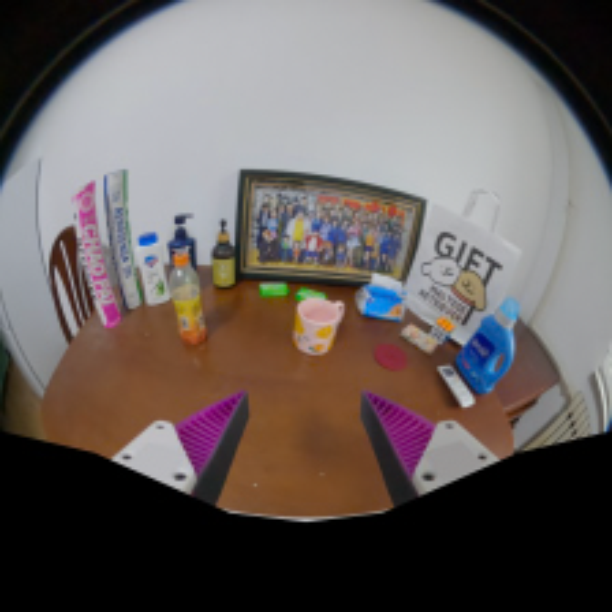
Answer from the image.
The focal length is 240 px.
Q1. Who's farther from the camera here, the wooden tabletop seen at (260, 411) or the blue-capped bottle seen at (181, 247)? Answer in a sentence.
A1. Of the wooden tabletop seen at (260, 411) and the blue-capped bottle seen at (181, 247), the one with the larger depth is the blue-capped bottle.

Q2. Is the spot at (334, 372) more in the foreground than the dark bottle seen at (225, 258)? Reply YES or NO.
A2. YES

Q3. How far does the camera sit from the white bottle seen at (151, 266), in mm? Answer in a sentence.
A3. The range from the camera to the white bottle seen at (151, 266) is 538 millimeters.

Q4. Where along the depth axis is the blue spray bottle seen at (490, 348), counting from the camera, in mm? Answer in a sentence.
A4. Looking through the camera, the blue spray bottle seen at (490, 348) is about 440 millimeters away.

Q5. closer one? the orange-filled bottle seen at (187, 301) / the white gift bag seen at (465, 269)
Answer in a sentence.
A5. Out of the orange-filled bottle seen at (187, 301) and the white gift bag seen at (465, 269), closest to the camera is the orange-filled bottle.

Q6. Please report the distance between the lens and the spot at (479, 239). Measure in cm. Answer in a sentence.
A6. In this image, the depth of the spot at (479, 239) is roughly 49.9 centimeters.

